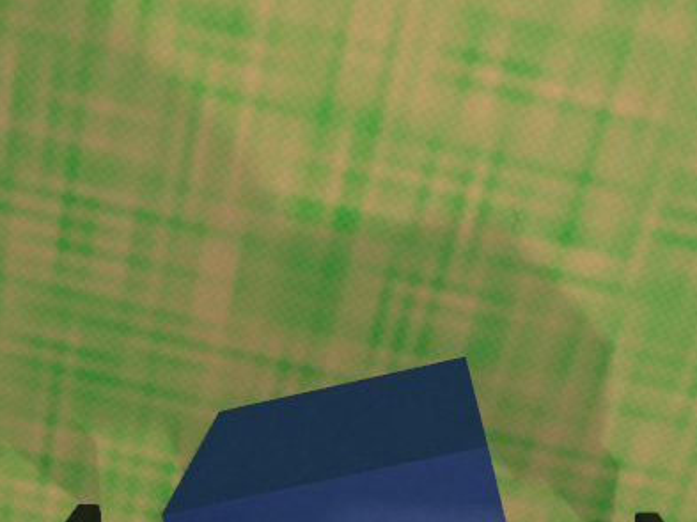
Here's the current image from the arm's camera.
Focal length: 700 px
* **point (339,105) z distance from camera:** 114 millimetres
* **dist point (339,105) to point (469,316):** 42 millimetres
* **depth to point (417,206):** 117 millimetres
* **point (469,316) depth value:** 121 millimetres
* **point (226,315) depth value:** 124 millimetres
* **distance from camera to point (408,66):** 111 millimetres
